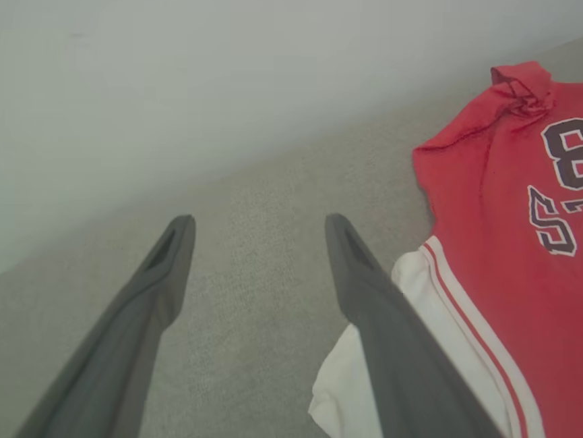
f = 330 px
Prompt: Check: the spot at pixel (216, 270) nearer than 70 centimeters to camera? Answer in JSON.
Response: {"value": true}

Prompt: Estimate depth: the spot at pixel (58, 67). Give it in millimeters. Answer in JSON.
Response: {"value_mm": 361}

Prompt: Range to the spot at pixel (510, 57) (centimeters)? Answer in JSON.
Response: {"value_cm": 62}

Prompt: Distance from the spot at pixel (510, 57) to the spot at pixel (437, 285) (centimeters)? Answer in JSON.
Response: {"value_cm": 60}

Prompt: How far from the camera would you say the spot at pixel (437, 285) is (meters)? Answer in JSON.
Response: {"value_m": 0.26}

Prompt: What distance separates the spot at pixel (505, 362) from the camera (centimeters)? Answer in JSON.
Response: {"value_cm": 22}

